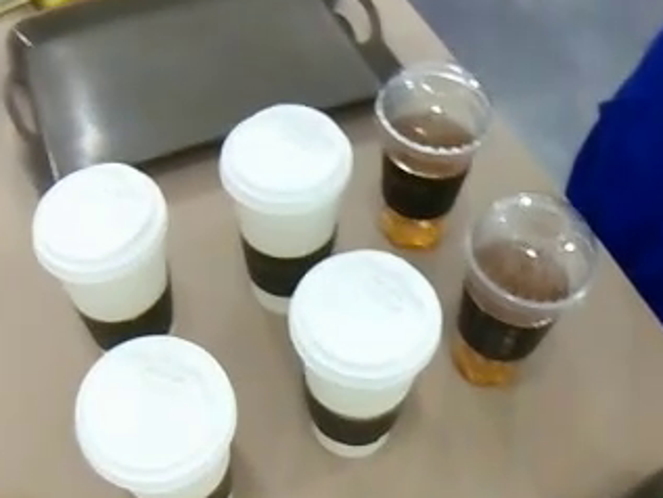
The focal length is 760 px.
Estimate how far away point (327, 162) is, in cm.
49.5
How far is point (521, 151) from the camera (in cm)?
76.9
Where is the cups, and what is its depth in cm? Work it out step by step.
Location: (367, 342)
Opposite edges: (300, 353), (433, 353)
Span in pixels = 433 - 300 = 133 px
Physical span: about 7.7 cm
Depth = focal length * physical span / span in pixels = 760 * 7.7 / 133 = 44.0 cm
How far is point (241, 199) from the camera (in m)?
0.486
